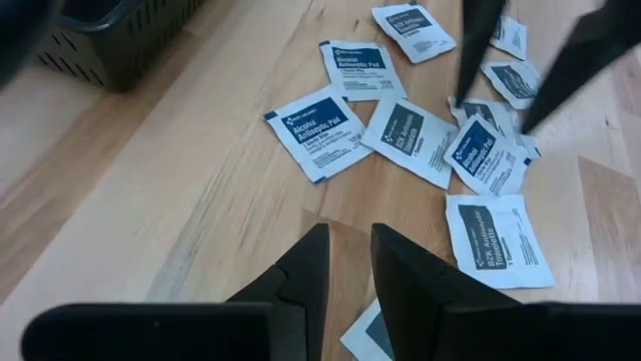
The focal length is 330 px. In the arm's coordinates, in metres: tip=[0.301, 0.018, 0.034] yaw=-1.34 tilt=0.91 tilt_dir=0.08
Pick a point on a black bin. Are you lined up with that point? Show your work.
Black bin: at (110, 35)
Going straight down, the gripper lands at: (326, 277)
Error right in the picture ≈ -0.095 m
Error up in the picture ≈ 0.072 m
Picture right, in the arm's axes = (cos(yaw), sin(yaw)) = (cos(-1.34), sin(-1.34)) = (0.229, -0.973)
Picture up, in the arm's axes = (-sin(yaw), cos(yaw)) = (0.973, 0.229)
Move = error right × picture right + error up × picture up = -0.095 × (0.229, -0.973) + 0.072 × (0.973, 0.229) = (0.048, 0.109) m
Goal = tip + move = (0.301, 0.018) + (0.048, 0.109) = (0.349, 0.127) m
Distance to move = √(0.048² + 0.109²) = 0.119 m
Lined up (within 0.02 m)? 0.119 ≥ 0.02, so no
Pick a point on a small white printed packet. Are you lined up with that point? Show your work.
Small white printed packet: at (406, 21)
Going straight down, the gripper lands at: (326, 277)
Error right in the picture ≈ 0.063 m
Error up in the picture ≈ 0.198 m
Picture right, in the arm's axes = (cos(yaw), sin(yaw)) = (cos(-1.34), sin(-1.34)) = (0.229, -0.973)
Picture up, in the arm's axes = (-sin(yaw), cos(yaw)) = (0.973, 0.229)
Move = error right × picture right + error up × picture up = 0.063 × (0.229, -0.973) + 0.198 × (0.973, 0.229) = (0.207, -0.016) m
Goal = tip + move = (0.301, 0.018) + (0.207, -0.016) = (0.508, 0.002) m
Distance to move = √(0.207² + (-0.016)²) = 0.208 m
Lined up (within 0.02 m)? 0.208 ≥ 0.02, so no
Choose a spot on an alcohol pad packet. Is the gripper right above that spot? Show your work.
Alcohol pad packet: at (359, 65)
Going straight down, the gripper lands at: (326, 277)
Error right in the picture ≈ 0.022 m
Error up in the picture ≈ 0.141 m
Picture right, in the arm's axes = (cos(yaw), sin(yaw)) = (cos(-1.34), sin(-1.34)) = (0.229, -0.973)
Picture up, in the arm's axes = (-sin(yaw), cos(yaw)) = (0.973, 0.229)
Move = error right × picture right + error up × picture up = 0.022 × (0.229, -0.973) + 0.141 × (0.973, 0.229) = (0.142, 0.011) m
Goal = tip + move = (0.301, 0.018) + (0.142, 0.011) = (0.443, 0.029) m
Distance to move = √(0.142² + 0.011²) = 0.142 m
Lined up (within 0.02 m)? 0.142 ≥ 0.02, so no
